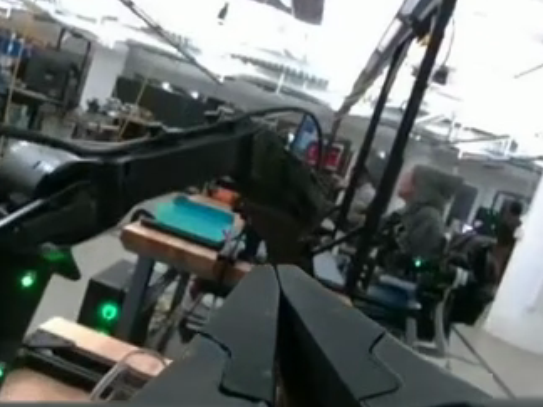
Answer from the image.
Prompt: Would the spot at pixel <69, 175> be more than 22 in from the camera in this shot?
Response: Nope

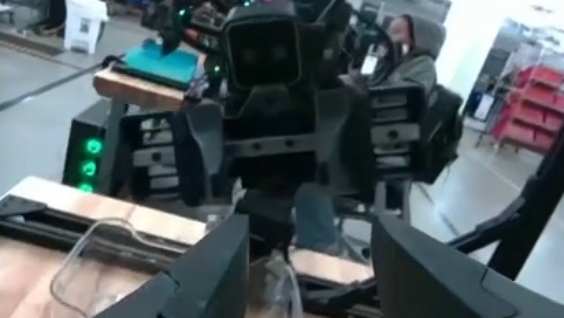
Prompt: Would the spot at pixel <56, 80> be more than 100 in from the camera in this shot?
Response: Yep

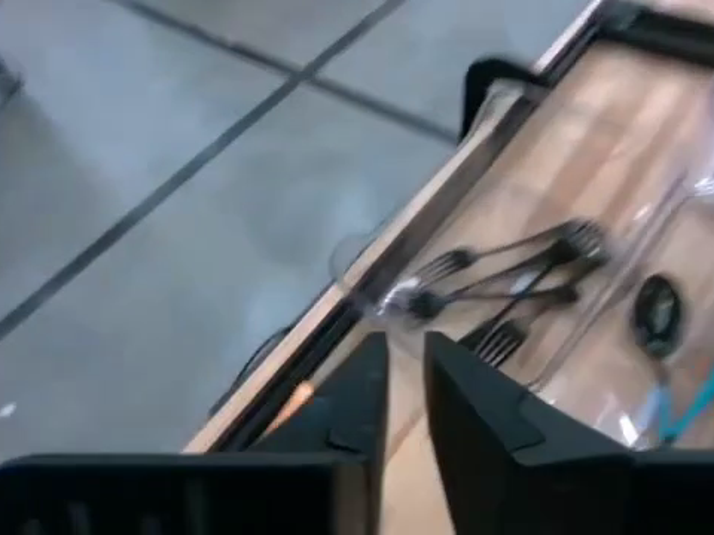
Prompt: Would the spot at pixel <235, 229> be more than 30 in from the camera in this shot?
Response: Yep

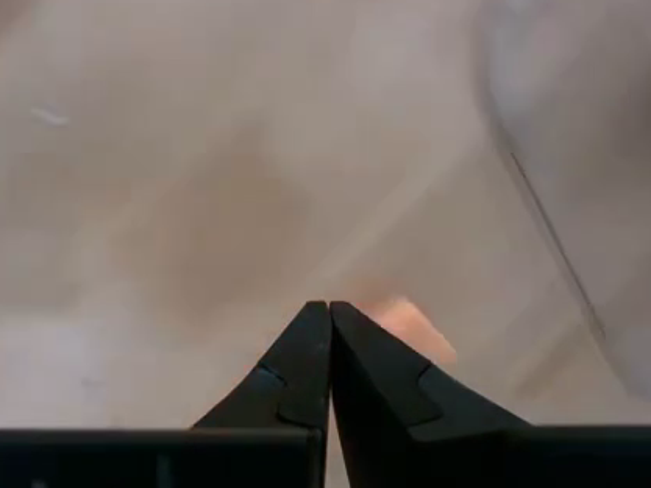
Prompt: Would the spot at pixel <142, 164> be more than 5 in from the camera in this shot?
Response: Nope

